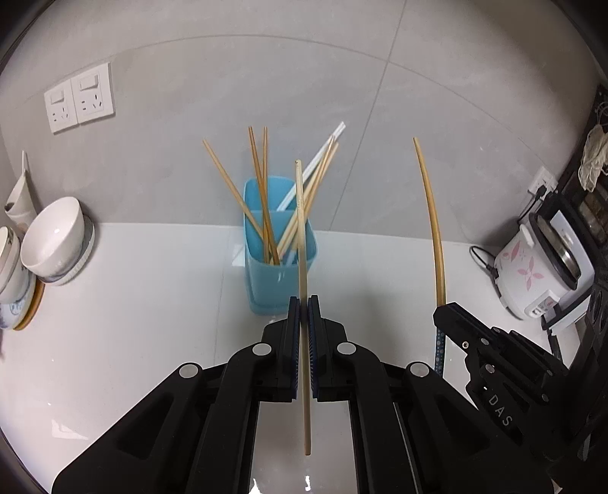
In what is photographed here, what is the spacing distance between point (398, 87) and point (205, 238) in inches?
15.96

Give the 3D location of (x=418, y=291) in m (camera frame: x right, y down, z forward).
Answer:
(0.232, 0.083, 0.417)

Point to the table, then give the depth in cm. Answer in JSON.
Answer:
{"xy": [133, 323], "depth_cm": 28.0}

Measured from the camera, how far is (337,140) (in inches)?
12.34

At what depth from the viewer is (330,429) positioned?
243 mm

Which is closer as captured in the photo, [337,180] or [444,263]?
[337,180]

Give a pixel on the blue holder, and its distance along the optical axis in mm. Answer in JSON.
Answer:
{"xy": [279, 281], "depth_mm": 268}

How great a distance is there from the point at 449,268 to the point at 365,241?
22.6 centimetres

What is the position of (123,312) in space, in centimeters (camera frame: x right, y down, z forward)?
(-28.5, 10.1, 28.4)

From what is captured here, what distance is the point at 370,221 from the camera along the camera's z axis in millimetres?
454

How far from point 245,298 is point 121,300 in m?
0.22

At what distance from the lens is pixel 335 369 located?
0.07 meters

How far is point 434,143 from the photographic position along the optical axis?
31.5cm

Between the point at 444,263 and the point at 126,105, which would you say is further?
the point at 444,263

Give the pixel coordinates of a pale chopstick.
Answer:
[302, 236]

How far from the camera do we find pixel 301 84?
0.800 feet

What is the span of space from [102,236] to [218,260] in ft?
0.92

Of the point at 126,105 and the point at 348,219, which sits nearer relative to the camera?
the point at 126,105

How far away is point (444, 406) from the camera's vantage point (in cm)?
4.8

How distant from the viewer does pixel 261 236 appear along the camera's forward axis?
0.993 ft
